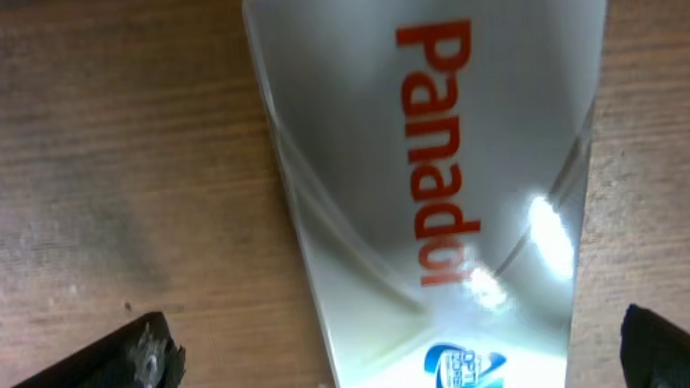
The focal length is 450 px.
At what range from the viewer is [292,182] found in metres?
0.075

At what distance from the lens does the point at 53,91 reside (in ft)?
0.300

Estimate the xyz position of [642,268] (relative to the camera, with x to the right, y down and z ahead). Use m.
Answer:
(0.077, 0.019, 0.111)

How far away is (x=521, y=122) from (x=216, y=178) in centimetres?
6.5

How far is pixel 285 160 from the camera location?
7.4cm

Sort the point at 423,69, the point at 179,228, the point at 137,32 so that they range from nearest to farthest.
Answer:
the point at 423,69 → the point at 137,32 → the point at 179,228

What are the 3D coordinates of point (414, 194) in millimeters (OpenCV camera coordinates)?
(12, 0, 75)

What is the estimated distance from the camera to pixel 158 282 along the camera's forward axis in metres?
0.114

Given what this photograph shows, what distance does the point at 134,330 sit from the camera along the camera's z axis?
0.089m

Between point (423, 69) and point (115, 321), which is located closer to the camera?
point (423, 69)

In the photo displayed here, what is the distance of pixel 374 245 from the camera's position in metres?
0.080

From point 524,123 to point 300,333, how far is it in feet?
0.268

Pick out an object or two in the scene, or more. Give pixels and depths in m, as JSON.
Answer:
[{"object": "Panadol box", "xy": [425, 134], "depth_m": 0.070}]

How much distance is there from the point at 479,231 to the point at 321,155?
0.101 feet

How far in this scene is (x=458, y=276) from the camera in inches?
3.25

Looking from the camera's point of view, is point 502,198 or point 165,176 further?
point 165,176

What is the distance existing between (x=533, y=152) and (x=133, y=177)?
8.2cm

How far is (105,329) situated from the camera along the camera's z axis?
121 millimetres
